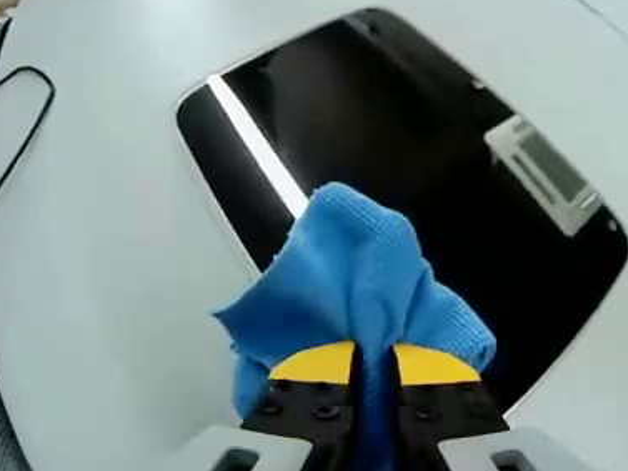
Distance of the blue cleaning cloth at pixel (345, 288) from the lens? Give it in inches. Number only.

4.6

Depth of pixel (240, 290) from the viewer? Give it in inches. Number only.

5.9

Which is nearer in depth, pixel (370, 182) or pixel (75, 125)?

pixel (370, 182)

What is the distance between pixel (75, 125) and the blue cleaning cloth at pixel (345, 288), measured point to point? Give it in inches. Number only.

8.4

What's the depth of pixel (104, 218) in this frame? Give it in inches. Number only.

6.6

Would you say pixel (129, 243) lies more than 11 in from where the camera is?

nope

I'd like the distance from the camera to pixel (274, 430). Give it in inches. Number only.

2.7

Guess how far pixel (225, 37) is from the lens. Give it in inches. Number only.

8.3

